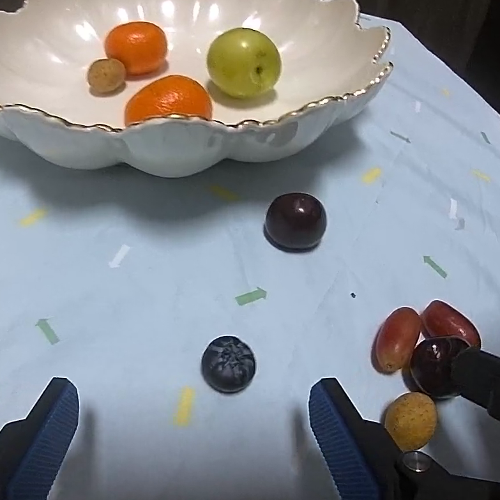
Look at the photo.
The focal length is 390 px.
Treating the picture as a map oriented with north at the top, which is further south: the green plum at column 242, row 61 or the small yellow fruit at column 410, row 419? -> the small yellow fruit
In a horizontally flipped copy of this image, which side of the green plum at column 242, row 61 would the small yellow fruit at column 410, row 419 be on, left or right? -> left
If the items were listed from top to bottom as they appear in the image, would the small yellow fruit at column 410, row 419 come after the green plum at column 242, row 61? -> yes
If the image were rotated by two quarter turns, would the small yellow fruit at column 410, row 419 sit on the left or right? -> left
